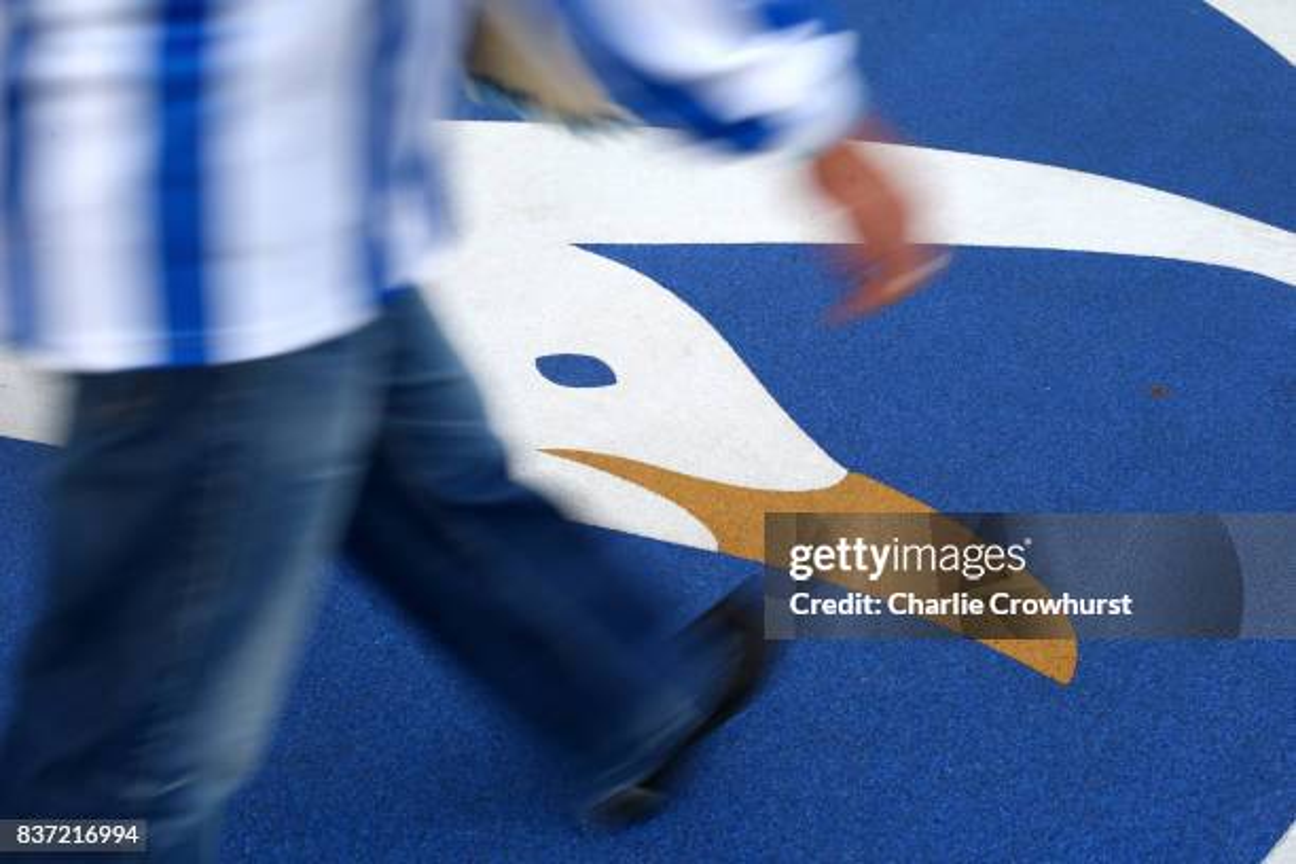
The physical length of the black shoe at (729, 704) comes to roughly 0.3 m.
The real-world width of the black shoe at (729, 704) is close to 0.1 m.
